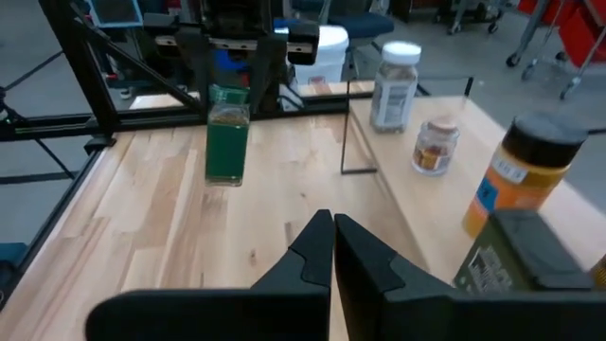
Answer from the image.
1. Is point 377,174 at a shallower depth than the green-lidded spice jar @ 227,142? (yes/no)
no
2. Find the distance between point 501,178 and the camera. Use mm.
237 mm
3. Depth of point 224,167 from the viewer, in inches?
13.2 in
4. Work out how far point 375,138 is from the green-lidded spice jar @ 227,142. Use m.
0.196 m
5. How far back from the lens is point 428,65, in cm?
306.6 cm
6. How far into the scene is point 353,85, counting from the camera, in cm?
87.8 cm
